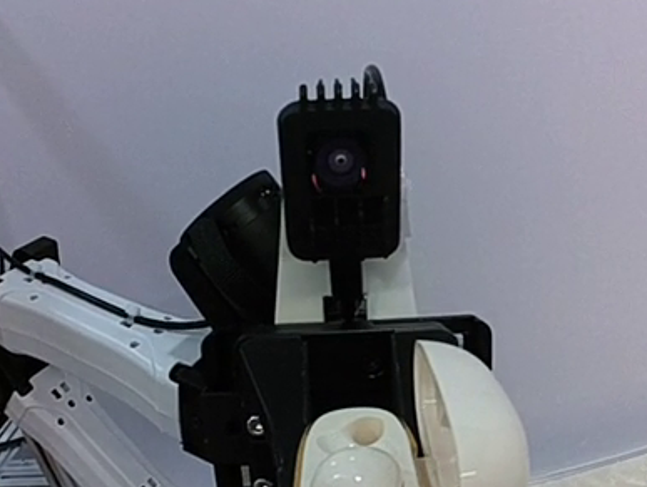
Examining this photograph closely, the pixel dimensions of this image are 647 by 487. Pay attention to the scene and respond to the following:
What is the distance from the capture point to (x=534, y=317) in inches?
23.38

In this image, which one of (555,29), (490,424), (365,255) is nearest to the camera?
(490,424)

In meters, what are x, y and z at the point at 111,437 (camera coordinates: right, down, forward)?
(-0.172, 0.153, 0.418)

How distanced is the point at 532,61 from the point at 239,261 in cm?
40.0

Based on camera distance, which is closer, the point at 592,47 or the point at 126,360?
the point at 126,360

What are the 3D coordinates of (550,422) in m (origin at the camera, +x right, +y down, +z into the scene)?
(0.276, 0.217, 0.634)

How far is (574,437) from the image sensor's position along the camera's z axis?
2.105 ft

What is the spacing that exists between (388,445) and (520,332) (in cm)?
54.8

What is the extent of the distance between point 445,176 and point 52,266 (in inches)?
14.46

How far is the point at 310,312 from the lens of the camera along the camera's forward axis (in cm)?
20.0

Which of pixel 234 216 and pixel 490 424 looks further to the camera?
pixel 234 216

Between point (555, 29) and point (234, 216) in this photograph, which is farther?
point (555, 29)

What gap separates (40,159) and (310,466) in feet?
1.813

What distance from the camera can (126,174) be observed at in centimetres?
54.9

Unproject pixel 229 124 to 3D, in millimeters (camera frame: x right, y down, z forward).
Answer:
(-90, -114, 536)

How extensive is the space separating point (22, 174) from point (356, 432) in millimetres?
564

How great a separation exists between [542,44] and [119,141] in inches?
16.85

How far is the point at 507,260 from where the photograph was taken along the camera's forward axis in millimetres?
575

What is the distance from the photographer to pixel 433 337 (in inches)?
6.96

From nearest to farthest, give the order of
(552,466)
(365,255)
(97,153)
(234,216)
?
(365,255)
(234,216)
(97,153)
(552,466)

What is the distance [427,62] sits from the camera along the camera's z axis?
0.518 m

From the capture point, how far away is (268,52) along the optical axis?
0.516m

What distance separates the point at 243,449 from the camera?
0.182 m
